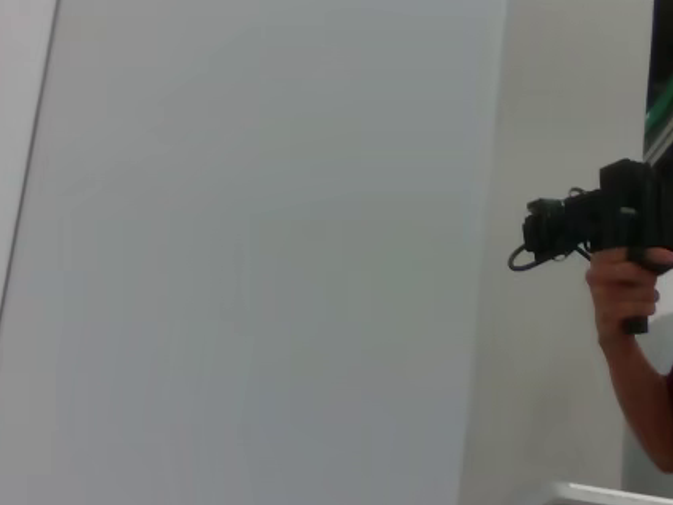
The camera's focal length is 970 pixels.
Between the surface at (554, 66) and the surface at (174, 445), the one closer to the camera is the surface at (174, 445).
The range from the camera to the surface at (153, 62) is 836 mm.
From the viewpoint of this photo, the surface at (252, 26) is 847 mm away.
